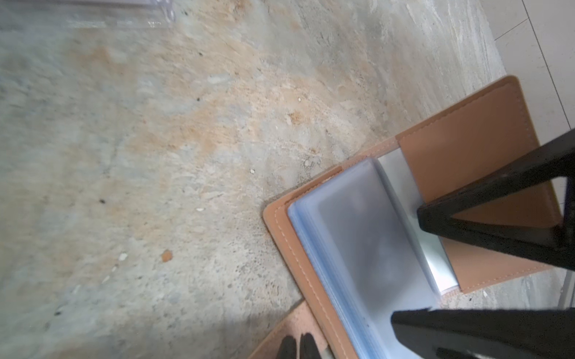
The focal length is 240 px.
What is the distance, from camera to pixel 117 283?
2.81 inches

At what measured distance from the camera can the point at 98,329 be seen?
0.066 meters

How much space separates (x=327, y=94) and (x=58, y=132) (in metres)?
0.118

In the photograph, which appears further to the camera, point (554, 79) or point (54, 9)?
point (554, 79)

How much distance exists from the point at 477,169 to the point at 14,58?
7.34 inches

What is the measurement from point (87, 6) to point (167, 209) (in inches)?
2.72

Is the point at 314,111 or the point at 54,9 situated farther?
the point at 314,111

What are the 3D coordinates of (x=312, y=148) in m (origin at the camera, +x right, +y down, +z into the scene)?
(0.013, -0.014, 0.127)

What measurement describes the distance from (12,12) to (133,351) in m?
0.098

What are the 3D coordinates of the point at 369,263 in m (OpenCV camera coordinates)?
(0.041, 0.040, 0.117)

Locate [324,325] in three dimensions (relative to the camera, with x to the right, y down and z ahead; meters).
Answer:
(0.016, 0.059, 0.099)

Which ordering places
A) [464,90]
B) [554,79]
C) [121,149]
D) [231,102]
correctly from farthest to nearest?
[554,79] → [464,90] → [231,102] → [121,149]

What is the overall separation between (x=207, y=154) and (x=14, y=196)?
0.052 m

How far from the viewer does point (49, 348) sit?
6.1 cm

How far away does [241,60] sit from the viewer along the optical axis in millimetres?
119

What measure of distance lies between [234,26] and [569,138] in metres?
0.156

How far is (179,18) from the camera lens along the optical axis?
0.108m

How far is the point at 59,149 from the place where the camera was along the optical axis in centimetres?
7.5

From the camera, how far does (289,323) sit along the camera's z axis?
0.092 m

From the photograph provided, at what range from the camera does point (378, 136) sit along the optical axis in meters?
0.161

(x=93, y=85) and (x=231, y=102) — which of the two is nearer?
(x=93, y=85)

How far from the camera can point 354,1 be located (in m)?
0.194

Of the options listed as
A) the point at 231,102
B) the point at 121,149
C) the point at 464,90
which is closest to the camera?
the point at 121,149
